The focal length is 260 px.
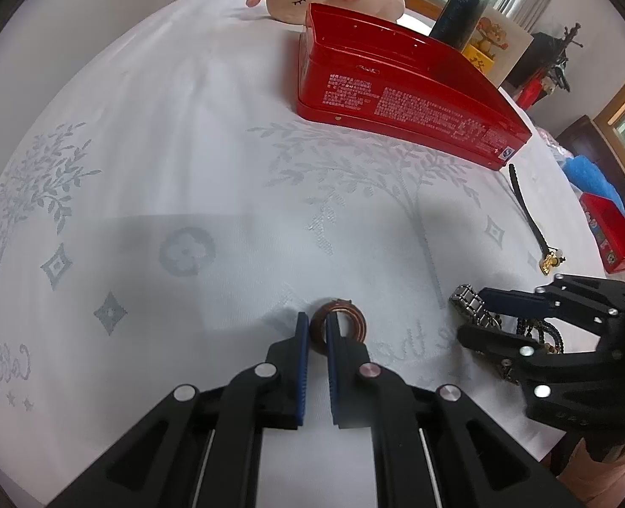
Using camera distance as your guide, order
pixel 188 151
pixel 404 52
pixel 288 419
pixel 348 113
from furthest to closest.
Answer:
pixel 404 52, pixel 348 113, pixel 188 151, pixel 288 419

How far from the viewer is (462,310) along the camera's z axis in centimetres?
14.9

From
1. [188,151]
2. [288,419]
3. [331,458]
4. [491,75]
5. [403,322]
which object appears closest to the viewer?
[288,419]

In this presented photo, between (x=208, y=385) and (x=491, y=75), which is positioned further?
(x=491, y=75)

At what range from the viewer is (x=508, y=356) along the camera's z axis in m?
0.102

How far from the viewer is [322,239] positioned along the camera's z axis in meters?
0.153

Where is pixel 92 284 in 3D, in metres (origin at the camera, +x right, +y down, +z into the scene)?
(-0.130, 0.017, 0.113)

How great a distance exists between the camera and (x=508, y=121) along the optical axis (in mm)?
176

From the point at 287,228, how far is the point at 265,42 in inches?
11.85

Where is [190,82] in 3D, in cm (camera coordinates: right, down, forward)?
(-12.4, -17.4, 20.1)

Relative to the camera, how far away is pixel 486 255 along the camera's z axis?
17.8cm

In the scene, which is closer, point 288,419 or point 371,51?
point 288,419

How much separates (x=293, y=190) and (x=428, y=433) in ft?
0.490

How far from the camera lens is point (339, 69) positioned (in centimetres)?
15.4

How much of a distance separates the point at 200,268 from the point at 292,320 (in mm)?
57

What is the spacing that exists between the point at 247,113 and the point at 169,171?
0.271 ft

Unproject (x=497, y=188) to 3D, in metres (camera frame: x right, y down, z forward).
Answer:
(0.203, -0.073, 0.227)

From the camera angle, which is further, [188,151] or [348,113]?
[348,113]

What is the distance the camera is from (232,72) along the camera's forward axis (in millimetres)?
217

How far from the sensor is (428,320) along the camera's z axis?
0.476ft

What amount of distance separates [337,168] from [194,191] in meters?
0.099

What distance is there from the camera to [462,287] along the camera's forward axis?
15.6 cm

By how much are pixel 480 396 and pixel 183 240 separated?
0.698 ft
